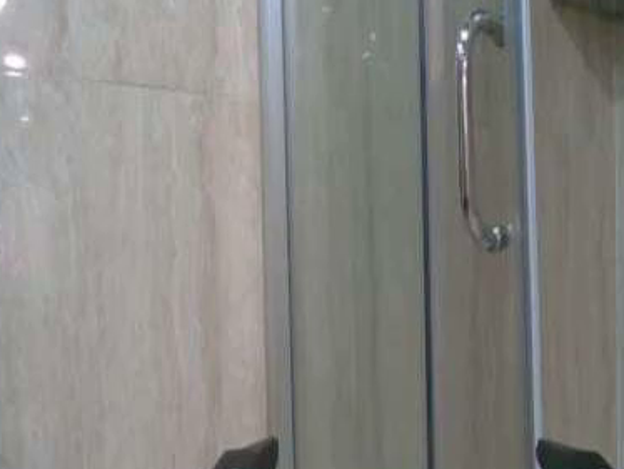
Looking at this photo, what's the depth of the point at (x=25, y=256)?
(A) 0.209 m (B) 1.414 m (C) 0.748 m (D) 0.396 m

C

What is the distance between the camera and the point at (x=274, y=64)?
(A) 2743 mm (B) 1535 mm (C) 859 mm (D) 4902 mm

C

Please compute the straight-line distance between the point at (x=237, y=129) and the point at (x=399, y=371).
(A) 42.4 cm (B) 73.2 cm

A

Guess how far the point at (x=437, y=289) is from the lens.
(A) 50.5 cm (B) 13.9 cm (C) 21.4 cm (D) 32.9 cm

A

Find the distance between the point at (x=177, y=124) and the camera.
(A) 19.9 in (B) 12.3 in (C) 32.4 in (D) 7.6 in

C

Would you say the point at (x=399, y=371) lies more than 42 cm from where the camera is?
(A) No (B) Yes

B

